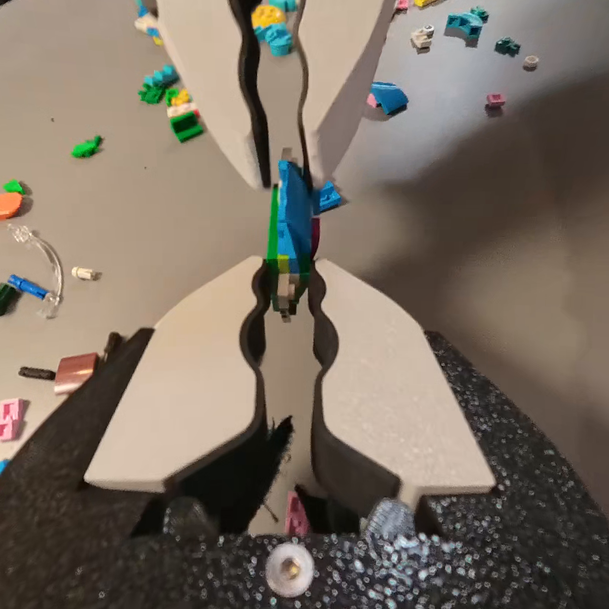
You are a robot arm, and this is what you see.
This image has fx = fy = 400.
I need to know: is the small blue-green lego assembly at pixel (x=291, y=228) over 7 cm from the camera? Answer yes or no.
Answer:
yes
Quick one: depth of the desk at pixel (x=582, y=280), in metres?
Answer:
0.182 m
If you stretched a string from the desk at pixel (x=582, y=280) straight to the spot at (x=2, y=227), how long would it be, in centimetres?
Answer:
29.6 cm
